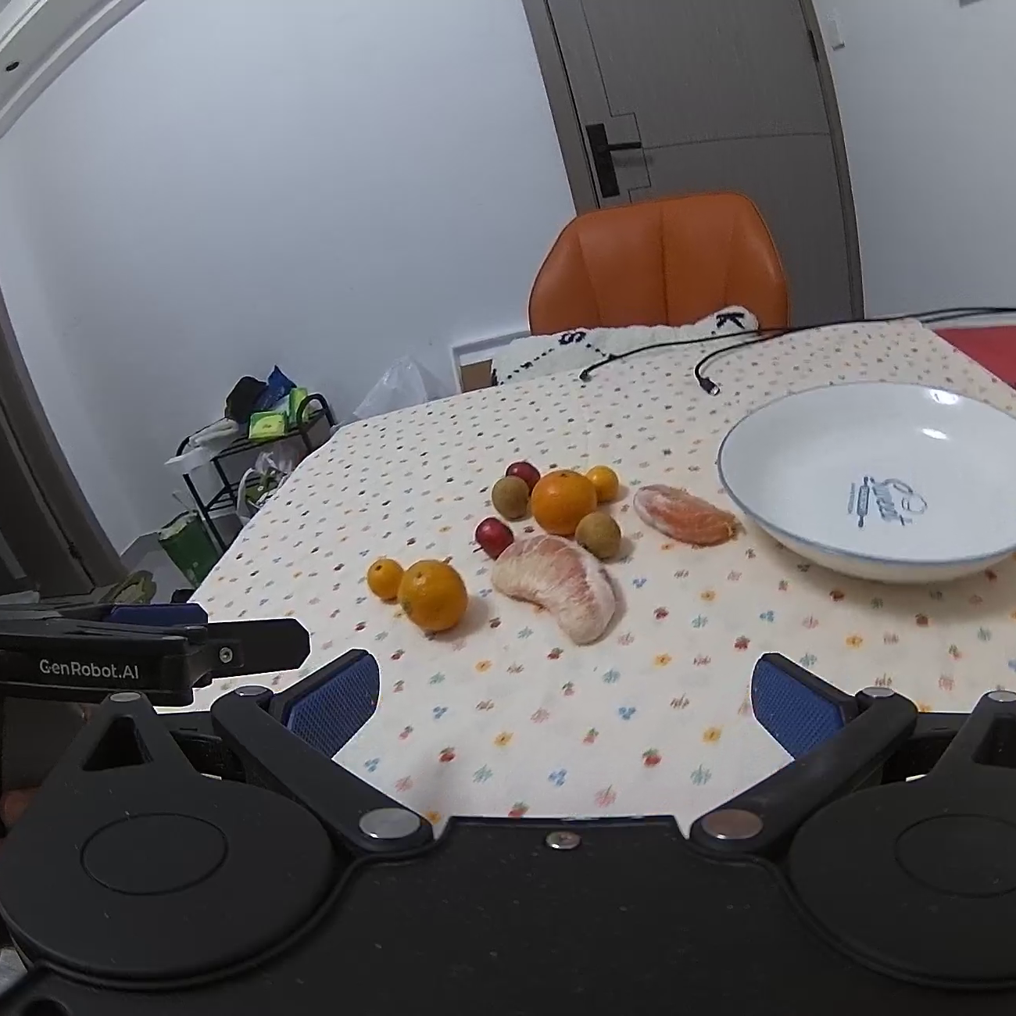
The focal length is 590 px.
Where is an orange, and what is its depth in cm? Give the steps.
Position in the image: (565, 495)
Edge pixels: (539, 524), (584, 476)
Span in the image = √((584 − 539)² + (524 − 476)²) = 66 px
True span ≈ 4.0 cm
Depth = focal length × true span ÷ span in the image = 590 × 4.0 ÷ 66 = 35.8 cm
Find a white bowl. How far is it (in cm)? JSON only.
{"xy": [881, 481], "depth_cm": 32.3}
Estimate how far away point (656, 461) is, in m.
0.422
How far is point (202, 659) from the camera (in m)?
0.163
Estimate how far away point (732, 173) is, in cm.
151.3
